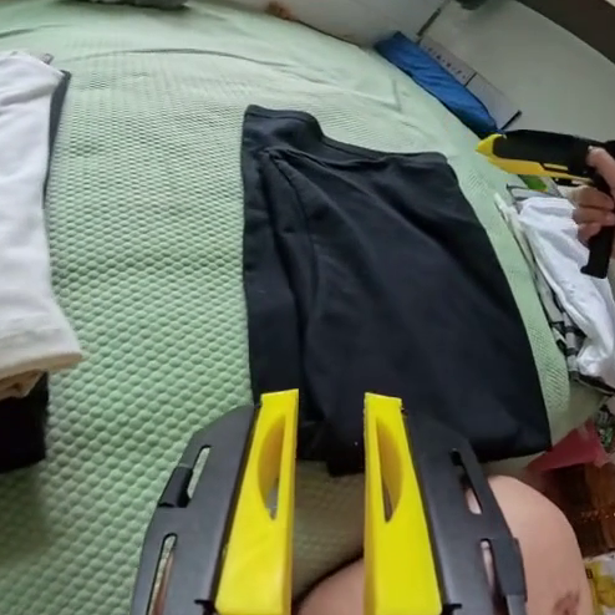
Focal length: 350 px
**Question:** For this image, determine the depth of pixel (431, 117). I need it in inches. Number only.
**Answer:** 40.3

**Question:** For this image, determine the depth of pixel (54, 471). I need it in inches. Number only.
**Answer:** 6.7

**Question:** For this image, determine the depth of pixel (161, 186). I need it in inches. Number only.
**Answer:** 13.0

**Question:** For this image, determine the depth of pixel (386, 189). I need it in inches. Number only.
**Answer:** 19.8

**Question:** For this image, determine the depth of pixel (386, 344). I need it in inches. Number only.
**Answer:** 12.6

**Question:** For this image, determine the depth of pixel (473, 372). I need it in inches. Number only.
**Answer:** 13.9

